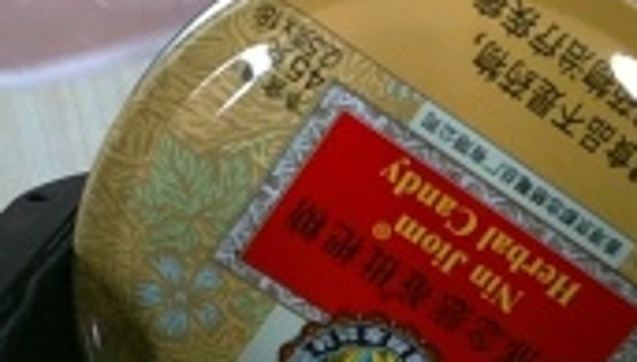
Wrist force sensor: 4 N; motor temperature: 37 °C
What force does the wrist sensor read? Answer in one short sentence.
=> The wrist force sensor reads 4 N.
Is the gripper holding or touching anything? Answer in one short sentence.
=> I can't tell for sure, because no gripper fingers are clearly visible in the photo.
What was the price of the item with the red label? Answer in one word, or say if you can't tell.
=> Unknown
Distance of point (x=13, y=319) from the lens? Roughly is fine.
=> 7 centimetres from the camera.
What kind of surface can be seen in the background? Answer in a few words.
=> A pale, light-coloured surface
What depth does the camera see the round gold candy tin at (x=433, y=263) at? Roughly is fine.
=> Looks like 7 centimetres.
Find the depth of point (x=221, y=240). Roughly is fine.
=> Estimated at 7 centimetres.
